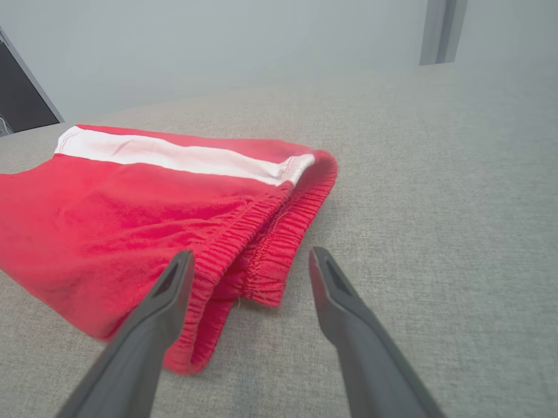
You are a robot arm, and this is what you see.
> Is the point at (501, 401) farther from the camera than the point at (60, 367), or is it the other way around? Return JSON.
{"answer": "point at (60, 367)"}
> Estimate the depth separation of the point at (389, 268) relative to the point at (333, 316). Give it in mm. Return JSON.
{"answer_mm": 74}
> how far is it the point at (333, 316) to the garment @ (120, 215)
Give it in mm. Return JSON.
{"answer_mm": 149}
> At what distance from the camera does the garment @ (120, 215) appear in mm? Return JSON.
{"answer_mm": 171}
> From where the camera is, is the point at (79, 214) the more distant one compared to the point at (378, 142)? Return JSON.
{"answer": false}
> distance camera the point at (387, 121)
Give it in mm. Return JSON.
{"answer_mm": 256}
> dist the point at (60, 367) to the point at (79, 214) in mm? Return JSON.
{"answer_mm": 95}
